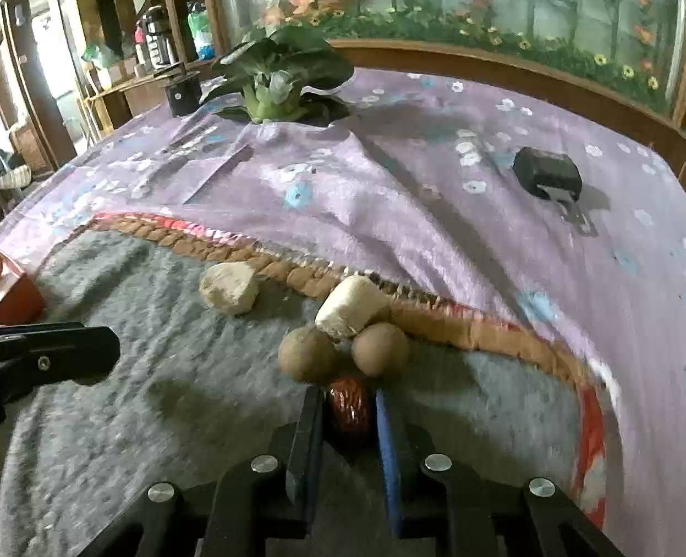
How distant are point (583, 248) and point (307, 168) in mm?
198

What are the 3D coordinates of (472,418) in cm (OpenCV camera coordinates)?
(4.9, 5.2, 11.3)

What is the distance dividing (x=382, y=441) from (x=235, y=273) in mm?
103

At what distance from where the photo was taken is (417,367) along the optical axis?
5.10 inches

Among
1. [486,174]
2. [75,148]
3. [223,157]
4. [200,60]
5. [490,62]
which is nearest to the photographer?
[486,174]

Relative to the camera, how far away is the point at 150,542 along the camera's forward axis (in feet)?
0.144

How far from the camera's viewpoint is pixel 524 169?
0.229 metres

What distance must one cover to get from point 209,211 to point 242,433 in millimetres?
158

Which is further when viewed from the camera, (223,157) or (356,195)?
(223,157)

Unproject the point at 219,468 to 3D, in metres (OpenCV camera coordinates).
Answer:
(-0.047, 0.071, 0.108)

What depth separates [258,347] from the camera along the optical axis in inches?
5.66

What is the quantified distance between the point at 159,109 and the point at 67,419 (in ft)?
1.840

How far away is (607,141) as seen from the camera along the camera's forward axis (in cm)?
31.1

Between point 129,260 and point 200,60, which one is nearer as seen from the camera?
point 129,260

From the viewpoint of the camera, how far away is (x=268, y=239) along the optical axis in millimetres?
188

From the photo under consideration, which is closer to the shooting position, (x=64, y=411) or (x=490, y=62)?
(x=64, y=411)

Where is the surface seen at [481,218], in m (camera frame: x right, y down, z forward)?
(0.089, -0.040, 0.205)

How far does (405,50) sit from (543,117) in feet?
2.684

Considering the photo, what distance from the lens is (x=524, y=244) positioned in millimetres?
187

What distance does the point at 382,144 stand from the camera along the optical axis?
0.287 m

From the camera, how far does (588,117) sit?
822 mm

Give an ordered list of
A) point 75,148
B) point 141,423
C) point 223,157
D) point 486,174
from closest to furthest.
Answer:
point 141,423 → point 486,174 → point 223,157 → point 75,148

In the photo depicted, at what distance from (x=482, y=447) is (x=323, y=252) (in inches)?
4.80
